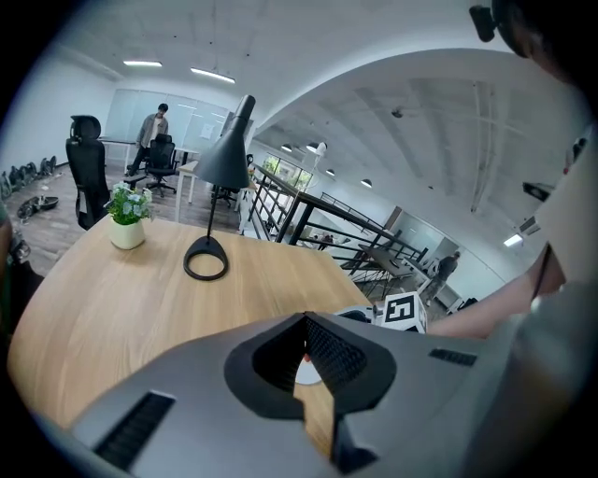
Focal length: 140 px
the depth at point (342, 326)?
82 mm
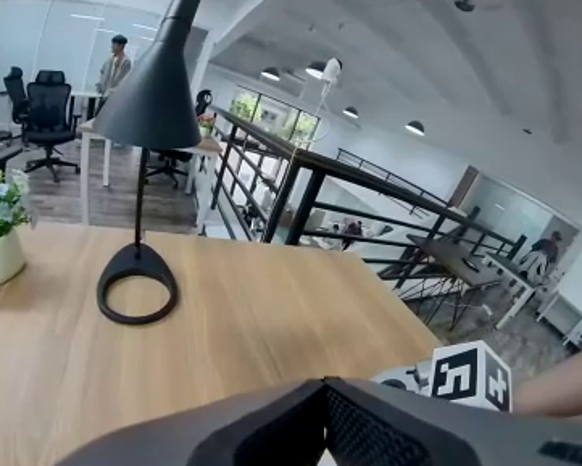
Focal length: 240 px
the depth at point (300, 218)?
1301 mm
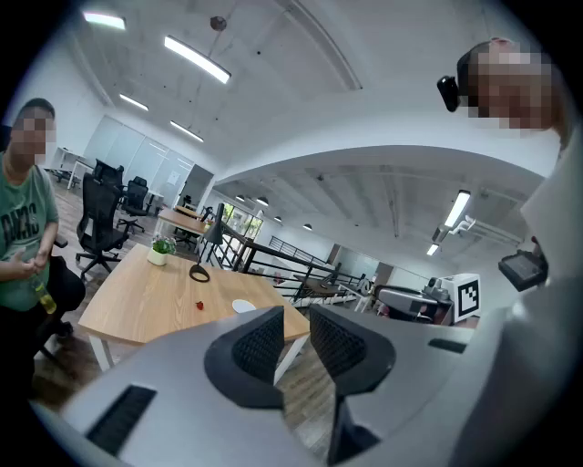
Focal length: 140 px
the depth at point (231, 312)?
660 mm
